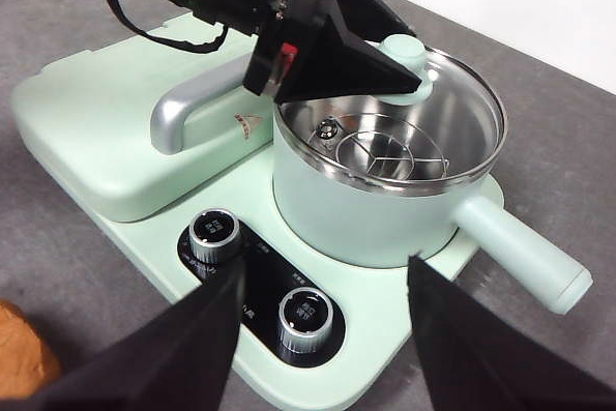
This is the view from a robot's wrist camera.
* **the mint-green small steamer near (369,195) left or right of hand:** right
* **gripper advance to level with the mint-green small steamer near (369,195):** 144 millimetres
